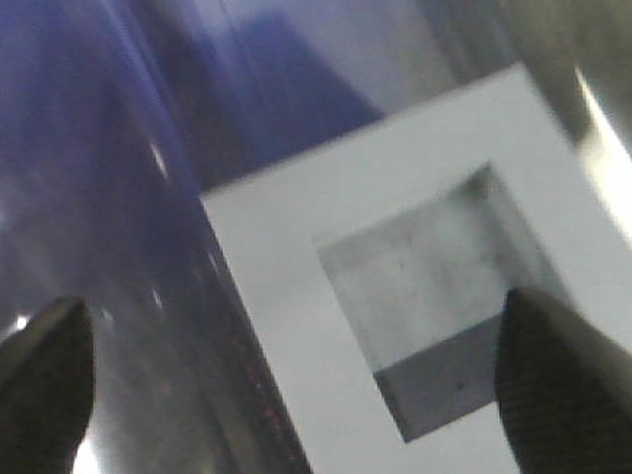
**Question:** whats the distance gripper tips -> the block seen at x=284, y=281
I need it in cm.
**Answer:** 4.8 cm

